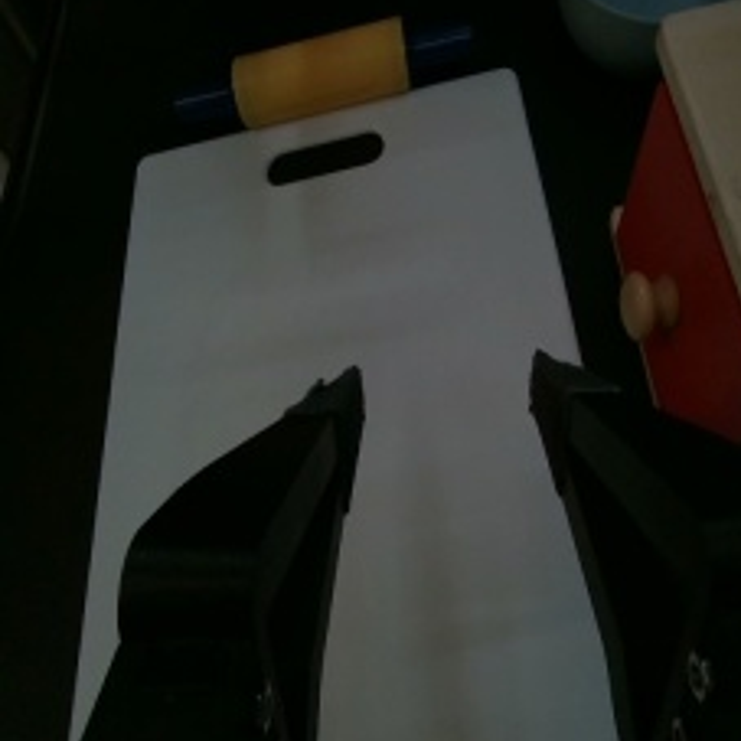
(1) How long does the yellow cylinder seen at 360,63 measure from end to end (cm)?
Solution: About 10.6 cm
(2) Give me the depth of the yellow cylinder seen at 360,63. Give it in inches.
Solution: About 12.6 in
